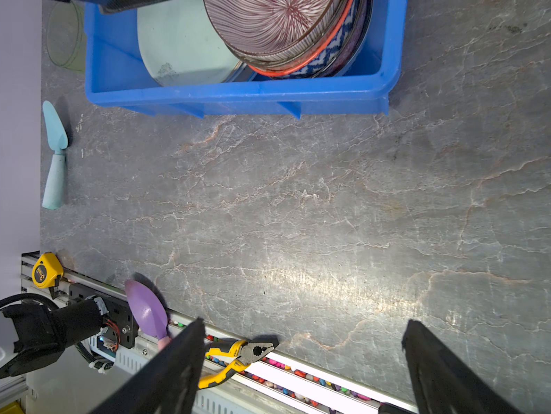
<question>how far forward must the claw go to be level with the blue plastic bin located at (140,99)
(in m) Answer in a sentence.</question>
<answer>The gripper's remaining advance to be level with the blue plastic bin located at (140,99) is 0.212 m.</answer>
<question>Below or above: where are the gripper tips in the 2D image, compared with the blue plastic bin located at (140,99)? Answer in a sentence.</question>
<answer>In the 2D image, the gripper tips are below the blue plastic bin located at (140,99).</answer>
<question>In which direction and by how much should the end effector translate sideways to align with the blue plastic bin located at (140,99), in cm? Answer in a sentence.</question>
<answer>Compared with the fingertips, the blue plastic bin located at (140,99) sits off to the side by 17.5 cm left.</answer>
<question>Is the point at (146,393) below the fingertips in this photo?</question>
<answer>Yes.</answer>
